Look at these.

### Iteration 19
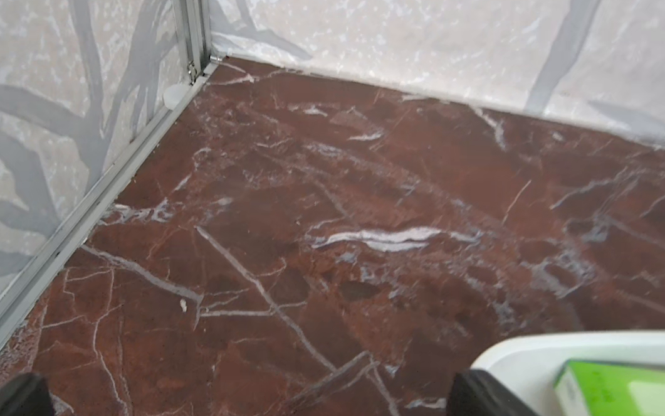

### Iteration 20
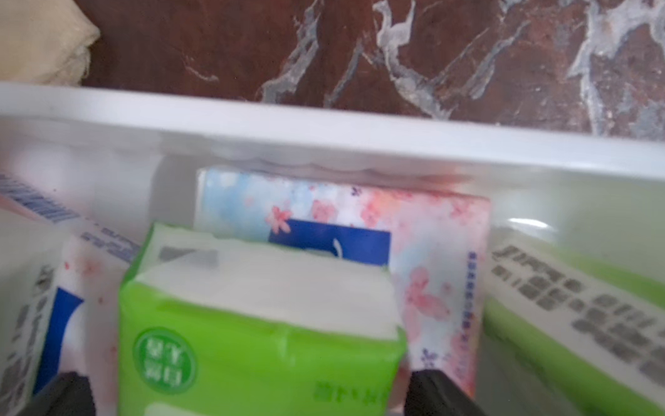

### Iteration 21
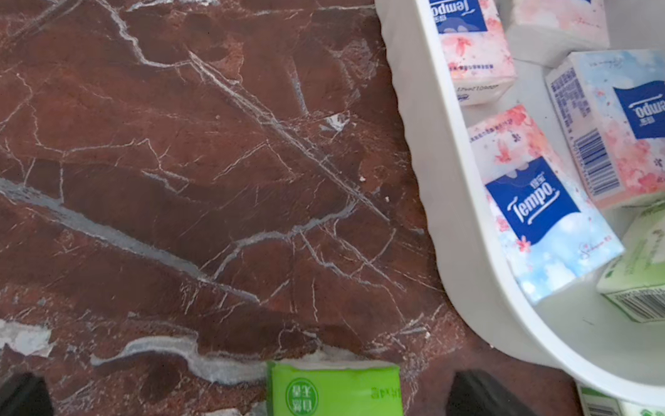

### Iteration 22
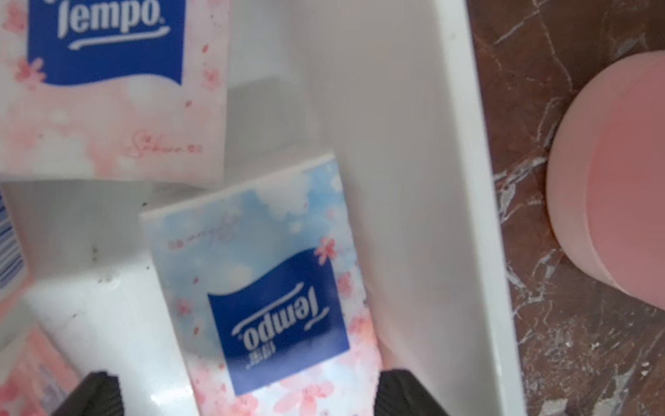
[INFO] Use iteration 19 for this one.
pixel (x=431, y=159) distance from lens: 40.3 centimeters
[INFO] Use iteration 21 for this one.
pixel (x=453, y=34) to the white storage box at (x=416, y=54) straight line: 4.4 centimeters
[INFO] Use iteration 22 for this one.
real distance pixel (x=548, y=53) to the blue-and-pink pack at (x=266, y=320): 13.3 centimeters
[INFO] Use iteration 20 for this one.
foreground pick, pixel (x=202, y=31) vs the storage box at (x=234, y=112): the storage box at (x=234, y=112)
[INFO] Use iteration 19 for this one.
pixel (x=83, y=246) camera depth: 29.8 centimeters
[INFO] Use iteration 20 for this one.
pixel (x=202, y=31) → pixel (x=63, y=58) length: 4.4 centimeters
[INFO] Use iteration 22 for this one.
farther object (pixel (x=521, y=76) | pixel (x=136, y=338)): pixel (x=521, y=76)
